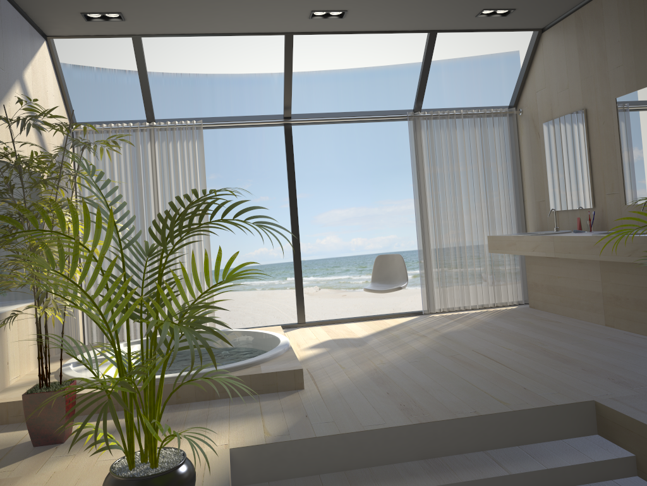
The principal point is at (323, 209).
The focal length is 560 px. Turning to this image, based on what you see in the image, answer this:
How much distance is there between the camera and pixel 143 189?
5.30 metres

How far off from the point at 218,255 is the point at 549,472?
184 centimetres

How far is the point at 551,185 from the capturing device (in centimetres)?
545

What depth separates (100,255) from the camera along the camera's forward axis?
179 cm

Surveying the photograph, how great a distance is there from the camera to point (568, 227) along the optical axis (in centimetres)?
526

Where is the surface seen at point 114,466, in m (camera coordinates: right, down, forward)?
(-0.69, 0.85, 1.85)

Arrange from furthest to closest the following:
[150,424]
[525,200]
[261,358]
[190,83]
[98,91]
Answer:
[190,83], [98,91], [525,200], [261,358], [150,424]

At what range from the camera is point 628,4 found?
14.1 ft

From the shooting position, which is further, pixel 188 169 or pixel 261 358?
pixel 188 169

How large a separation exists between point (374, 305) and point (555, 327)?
448 inches

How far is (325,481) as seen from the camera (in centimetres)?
253

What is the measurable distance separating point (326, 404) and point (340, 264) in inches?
509

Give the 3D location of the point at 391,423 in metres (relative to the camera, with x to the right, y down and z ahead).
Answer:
(0.33, 1.04, 2.72)

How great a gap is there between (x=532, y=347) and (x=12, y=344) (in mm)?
3569

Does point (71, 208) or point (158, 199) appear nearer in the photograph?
point (71, 208)

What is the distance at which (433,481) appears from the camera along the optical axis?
245 cm

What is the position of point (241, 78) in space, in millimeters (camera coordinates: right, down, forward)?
(-2330, -3713, 15924)

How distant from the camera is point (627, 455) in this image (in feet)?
8.42

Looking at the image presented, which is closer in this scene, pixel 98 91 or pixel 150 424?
pixel 150 424

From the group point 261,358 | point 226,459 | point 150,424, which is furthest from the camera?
point 261,358

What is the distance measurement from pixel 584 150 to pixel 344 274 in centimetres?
1143

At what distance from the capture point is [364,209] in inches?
632

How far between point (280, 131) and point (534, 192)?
431 inches
